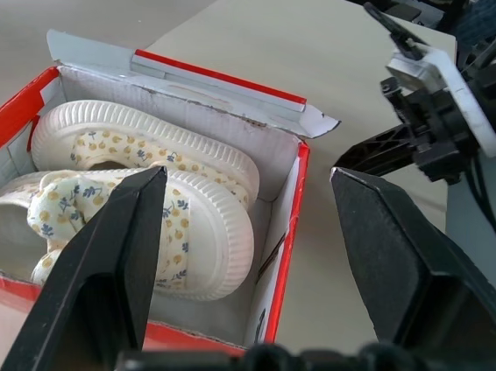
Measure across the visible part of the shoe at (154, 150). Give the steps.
Actual span: about 13.5 cm
Opposite edges: (35, 128), (256, 170)
Apparent span = sqrt((256 - 35)^2 + (170 - 128)^2) = 225 px
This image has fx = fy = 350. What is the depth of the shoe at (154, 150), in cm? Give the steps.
Depth = focal length * actual span / apparent span = 350 * 13.5 / 225 = 21.0 cm
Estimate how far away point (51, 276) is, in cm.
6.3
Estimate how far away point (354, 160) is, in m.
0.255
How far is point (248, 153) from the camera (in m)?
0.233
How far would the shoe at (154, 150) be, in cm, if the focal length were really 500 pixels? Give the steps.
Depth = focal length * actual span / apparent span = 500 * 13.5 / 225 = 30.0 cm
